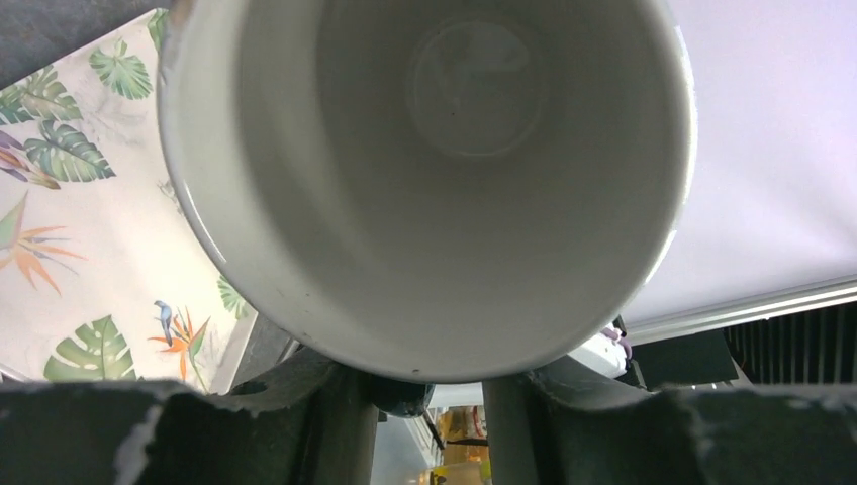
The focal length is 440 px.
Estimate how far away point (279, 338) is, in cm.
59.0
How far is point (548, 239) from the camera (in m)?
0.098
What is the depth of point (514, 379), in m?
0.084
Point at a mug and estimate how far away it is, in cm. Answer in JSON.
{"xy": [430, 151], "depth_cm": 13.7}
